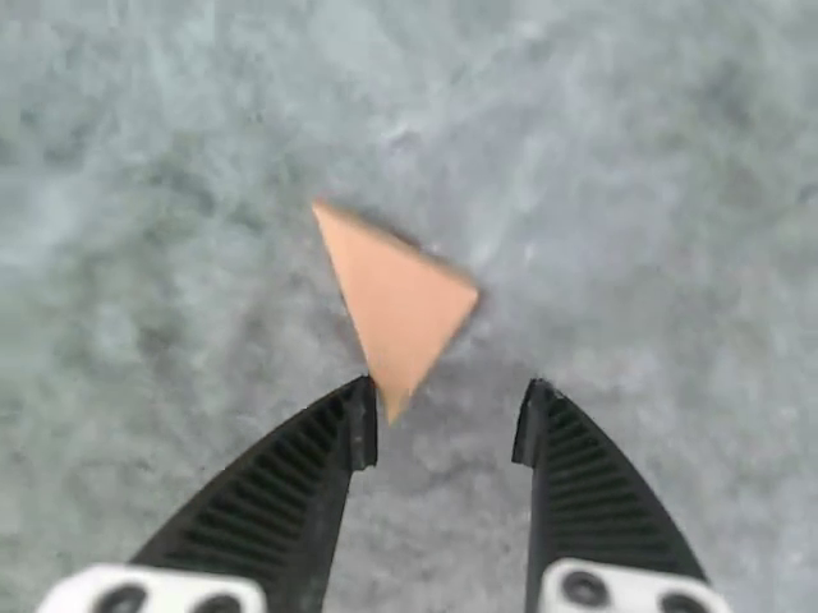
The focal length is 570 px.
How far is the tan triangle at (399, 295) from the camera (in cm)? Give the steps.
True size ~ 2.6 cm
Endpoints: (349, 313), (465, 272)
Size in pixels = sqrt((465 - 349)**2 + (313 - 272)**2) = 123 px
Distance from the camera = focal length * true size / size in pixels = 570 * 2.6 / 123 = 12.0 cm
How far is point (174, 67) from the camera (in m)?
0.100
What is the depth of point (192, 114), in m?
0.103
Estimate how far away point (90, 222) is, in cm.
10.9
